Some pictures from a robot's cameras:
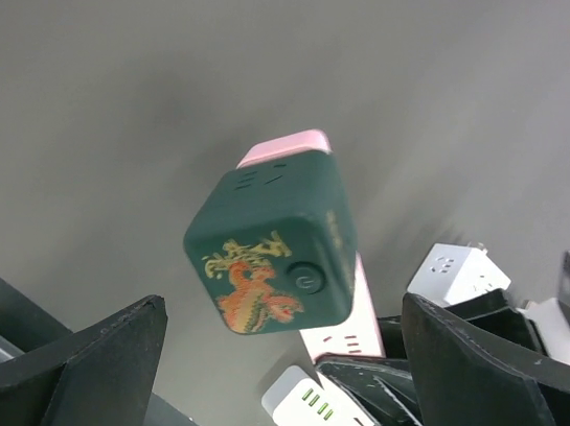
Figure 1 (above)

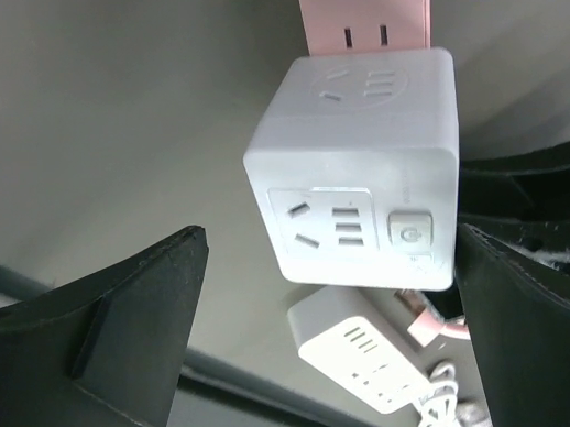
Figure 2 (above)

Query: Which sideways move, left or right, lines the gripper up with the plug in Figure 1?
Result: right
